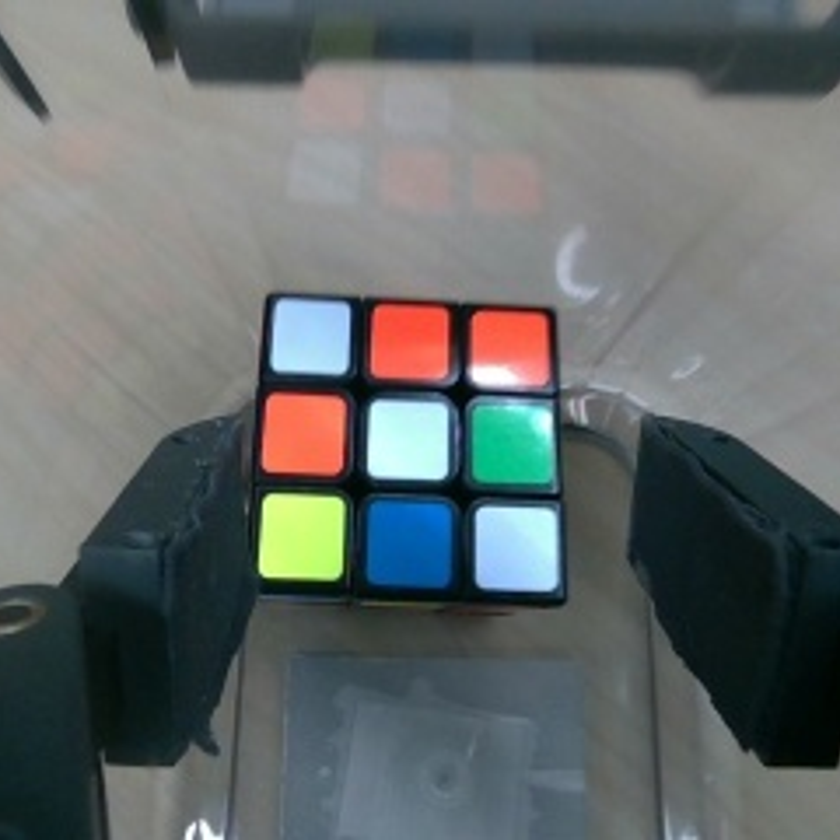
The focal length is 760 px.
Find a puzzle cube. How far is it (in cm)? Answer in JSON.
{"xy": [414, 453], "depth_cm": 13.5}
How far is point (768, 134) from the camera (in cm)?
22.3
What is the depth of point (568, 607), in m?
0.188
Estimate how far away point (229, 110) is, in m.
0.227
